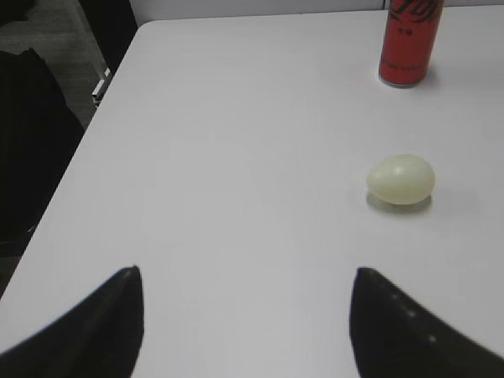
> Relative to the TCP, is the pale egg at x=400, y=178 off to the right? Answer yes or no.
Yes
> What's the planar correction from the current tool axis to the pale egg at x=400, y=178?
To center the pale egg at x=400, y=178 on the tool axis, the gripper moves 0.135 m right and 0.043 m down.
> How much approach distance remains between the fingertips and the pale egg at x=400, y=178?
Around 0.232 m to go.
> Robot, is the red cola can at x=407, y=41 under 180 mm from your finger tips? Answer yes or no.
No
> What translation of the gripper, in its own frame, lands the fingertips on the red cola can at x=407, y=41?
Shift 0.178 m right, 0.062 m up and 0.372 m forward.
